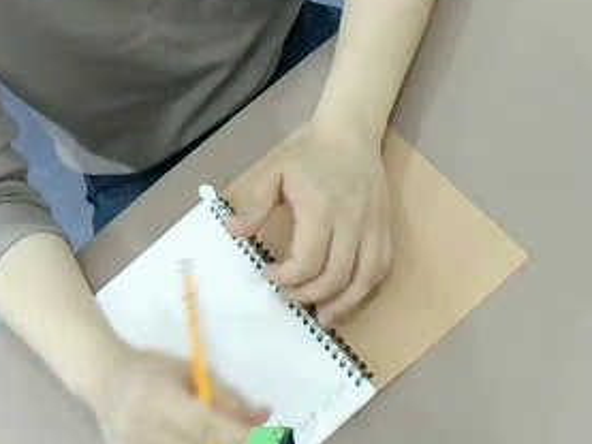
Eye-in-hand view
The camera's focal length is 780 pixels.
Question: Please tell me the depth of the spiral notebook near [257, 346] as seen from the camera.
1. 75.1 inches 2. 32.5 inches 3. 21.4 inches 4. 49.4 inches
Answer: 3

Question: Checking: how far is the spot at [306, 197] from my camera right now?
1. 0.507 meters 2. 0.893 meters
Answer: 1

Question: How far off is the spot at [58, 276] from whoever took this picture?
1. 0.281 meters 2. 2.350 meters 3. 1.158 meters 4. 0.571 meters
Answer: 4

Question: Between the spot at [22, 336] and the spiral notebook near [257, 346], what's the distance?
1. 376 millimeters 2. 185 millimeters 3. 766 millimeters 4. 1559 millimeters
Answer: 2

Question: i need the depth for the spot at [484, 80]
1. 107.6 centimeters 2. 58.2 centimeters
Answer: 2

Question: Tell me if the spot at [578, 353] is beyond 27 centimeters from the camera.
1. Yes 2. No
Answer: 1

